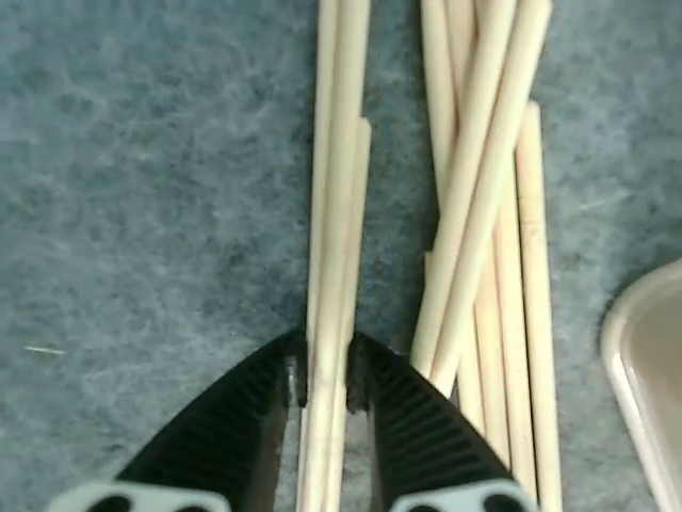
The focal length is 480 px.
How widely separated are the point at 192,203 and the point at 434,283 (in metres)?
0.058

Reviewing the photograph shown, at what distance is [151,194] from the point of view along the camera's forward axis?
0.349ft

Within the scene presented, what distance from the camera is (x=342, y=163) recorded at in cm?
10.3

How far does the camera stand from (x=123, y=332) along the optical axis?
0.115 metres

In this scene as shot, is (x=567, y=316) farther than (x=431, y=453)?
Yes

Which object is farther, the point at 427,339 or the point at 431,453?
the point at 427,339

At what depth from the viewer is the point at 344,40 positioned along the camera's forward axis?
3.76 inches

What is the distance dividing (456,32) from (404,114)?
1.9 cm

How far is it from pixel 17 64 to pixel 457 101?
9.1 cm

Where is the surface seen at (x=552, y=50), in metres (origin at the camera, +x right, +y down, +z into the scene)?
(0.041, -0.043, 0.101)

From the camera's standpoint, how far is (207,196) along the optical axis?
0.107 metres

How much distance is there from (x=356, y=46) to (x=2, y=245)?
0.090 meters

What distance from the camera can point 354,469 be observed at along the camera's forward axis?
0.415 ft

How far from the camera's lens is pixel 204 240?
4.32 inches

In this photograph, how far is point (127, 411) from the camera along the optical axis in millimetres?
121

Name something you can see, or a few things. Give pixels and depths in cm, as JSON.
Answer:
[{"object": "wooden chopsticks", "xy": [336, 204], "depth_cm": 10.5}]

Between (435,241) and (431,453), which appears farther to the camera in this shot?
(435,241)

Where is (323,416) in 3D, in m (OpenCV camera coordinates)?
(-0.008, 0.039, 0.117)
